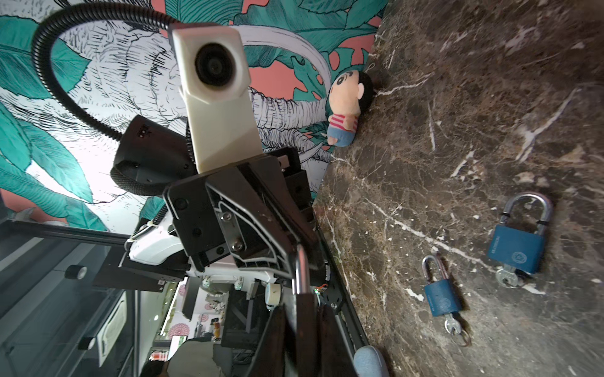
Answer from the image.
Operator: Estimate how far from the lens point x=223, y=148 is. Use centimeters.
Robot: approx. 14.6 cm
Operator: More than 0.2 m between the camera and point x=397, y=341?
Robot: yes
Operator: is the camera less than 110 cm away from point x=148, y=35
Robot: yes
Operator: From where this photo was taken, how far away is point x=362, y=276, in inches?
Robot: approx. 17.2 in
